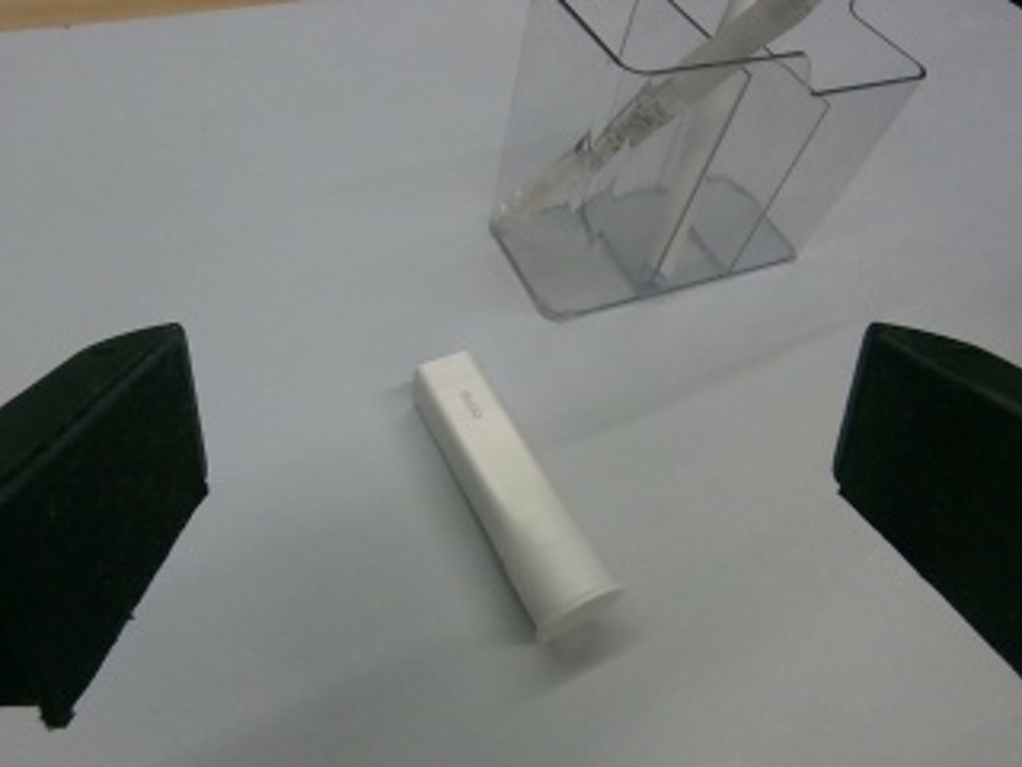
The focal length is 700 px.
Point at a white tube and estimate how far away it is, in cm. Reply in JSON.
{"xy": [566, 586], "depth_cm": 18.0}
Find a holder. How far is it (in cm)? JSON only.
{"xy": [701, 199], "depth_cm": 23.7}
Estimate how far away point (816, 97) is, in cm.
21.8
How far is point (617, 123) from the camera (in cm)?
19.6
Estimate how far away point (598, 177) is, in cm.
21.0
